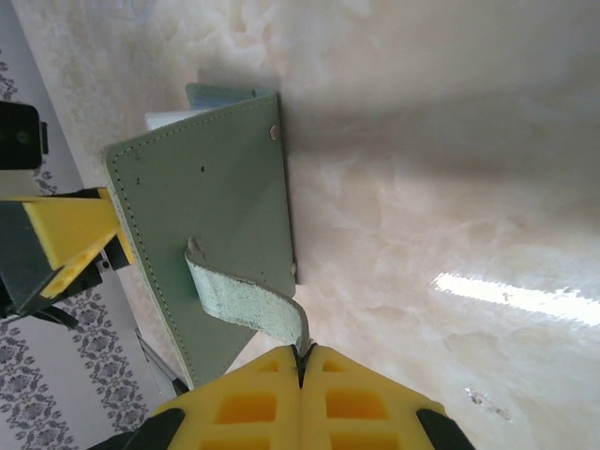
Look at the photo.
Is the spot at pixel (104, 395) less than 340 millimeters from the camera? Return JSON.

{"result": false}

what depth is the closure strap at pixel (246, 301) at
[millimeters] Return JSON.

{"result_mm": 112}

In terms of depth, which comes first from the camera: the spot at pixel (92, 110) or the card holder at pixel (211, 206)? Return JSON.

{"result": "card holder at pixel (211, 206)"}

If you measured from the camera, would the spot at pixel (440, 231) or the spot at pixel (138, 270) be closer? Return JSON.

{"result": "spot at pixel (440, 231)"}

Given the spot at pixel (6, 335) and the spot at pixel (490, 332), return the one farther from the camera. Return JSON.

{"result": "spot at pixel (6, 335)"}

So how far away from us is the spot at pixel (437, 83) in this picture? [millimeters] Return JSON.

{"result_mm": 108}

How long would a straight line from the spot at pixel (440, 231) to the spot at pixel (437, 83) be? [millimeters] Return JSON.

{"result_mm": 47}

